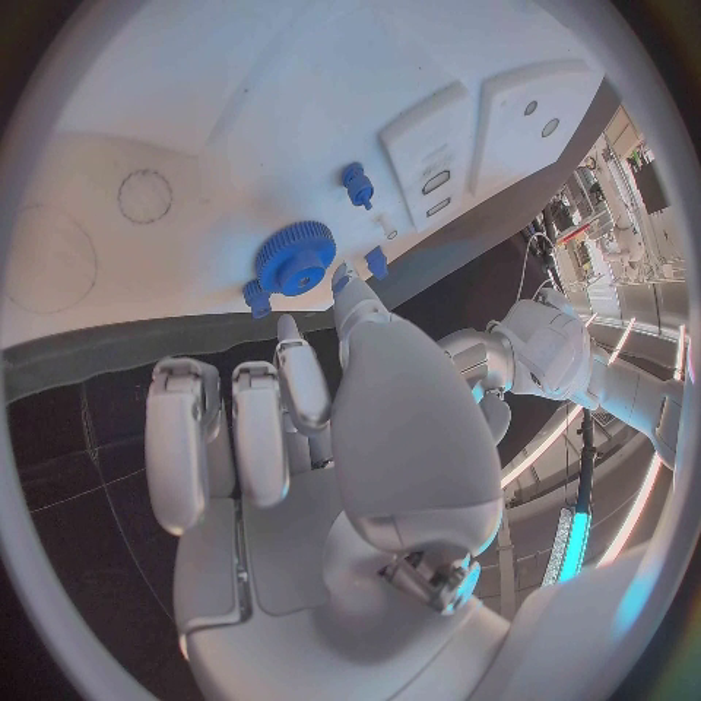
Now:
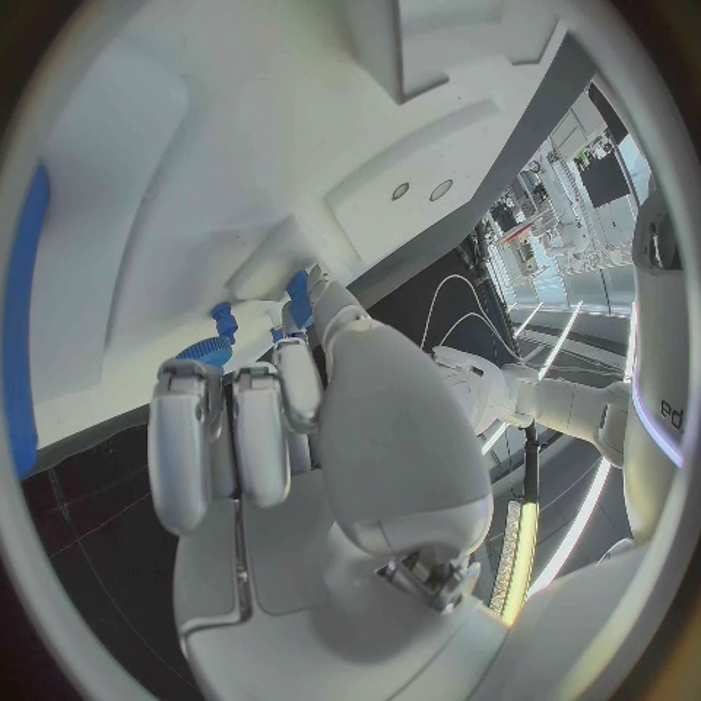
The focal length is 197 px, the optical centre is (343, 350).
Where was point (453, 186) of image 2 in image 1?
[554, 128]
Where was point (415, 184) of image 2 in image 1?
[536, 109]
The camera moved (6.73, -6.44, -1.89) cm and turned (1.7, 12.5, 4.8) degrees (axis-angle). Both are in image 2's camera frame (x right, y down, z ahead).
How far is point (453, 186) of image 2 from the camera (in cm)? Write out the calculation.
In image 1: (554, 128)
Lens distortion: too large to triangulate
Depth by eye: about 13.3 cm
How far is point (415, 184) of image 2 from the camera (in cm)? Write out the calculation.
In image 1: (536, 109)
Lens distortion: too large to triangulate
Depth by eye: about 11.0 cm
